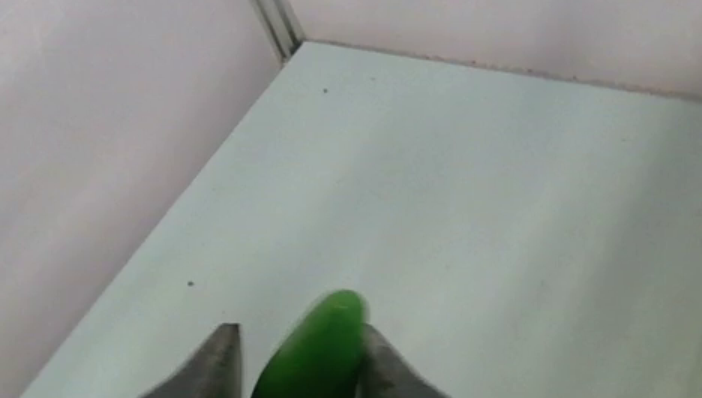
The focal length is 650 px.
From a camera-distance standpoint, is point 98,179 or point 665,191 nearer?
point 665,191

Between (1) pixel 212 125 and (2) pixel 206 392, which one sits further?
(1) pixel 212 125

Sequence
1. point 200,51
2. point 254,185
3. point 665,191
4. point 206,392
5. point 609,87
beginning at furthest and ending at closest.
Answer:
point 200,51 > point 254,185 > point 609,87 > point 665,191 > point 206,392

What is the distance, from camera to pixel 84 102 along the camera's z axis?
0.622 metres

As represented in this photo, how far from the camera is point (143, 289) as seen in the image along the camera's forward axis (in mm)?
619

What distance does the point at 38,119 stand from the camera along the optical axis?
0.587 m

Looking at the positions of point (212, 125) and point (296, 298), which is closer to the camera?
point (296, 298)

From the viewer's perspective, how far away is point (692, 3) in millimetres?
528

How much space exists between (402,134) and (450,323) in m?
0.219

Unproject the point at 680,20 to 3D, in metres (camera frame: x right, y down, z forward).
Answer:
(0.257, -0.138, 0.543)

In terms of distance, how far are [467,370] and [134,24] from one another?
18.22 inches

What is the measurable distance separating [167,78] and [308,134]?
0.541 feet

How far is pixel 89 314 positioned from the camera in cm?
62.1

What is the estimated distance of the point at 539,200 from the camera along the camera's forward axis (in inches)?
21.76

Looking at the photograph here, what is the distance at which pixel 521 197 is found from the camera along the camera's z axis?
559mm

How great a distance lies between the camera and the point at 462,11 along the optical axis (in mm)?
650

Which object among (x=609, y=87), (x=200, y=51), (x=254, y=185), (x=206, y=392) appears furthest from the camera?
(x=200, y=51)

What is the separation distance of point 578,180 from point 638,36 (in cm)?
13.1

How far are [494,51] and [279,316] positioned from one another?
337mm

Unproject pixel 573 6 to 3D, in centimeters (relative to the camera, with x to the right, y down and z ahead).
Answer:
(18.8, -16.2, 58.3)

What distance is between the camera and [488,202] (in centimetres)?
56.7

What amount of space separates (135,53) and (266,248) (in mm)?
245

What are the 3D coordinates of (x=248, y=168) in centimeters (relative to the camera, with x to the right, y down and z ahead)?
(-11.0, -3.1, 68.5)
